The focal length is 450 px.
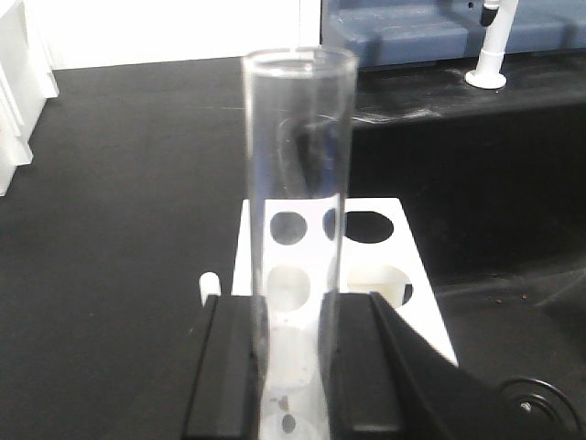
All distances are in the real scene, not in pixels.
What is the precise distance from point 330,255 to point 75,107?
477 millimetres

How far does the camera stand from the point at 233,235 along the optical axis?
12.98 inches

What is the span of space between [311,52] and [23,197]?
1.164ft

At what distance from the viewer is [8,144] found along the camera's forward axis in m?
0.368

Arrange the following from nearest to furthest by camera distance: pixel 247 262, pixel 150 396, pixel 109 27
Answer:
pixel 150 396 → pixel 247 262 → pixel 109 27

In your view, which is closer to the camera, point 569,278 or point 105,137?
point 105,137

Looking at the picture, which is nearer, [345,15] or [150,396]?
[150,396]

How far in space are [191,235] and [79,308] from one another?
87 mm

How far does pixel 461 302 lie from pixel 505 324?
2.27 inches

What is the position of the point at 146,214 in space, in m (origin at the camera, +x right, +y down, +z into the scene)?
(-0.113, 0.005, 0.349)

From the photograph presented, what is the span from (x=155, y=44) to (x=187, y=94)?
118mm

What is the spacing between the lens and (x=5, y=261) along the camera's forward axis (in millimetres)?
311

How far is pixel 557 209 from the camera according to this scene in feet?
1.888

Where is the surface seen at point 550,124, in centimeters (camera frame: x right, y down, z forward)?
(27.8, -9.0, 49.2)

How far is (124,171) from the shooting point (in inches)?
15.55

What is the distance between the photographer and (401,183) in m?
0.501

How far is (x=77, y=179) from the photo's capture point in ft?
1.268

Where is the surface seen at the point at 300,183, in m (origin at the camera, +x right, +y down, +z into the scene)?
(0.002, -0.005, 0.088)

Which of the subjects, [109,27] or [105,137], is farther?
[109,27]

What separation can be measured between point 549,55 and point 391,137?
0.886 ft

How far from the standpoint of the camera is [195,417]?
0.239 ft

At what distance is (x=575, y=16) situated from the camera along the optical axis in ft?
1.809

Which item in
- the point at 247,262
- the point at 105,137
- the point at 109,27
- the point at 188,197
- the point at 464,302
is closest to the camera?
the point at 247,262
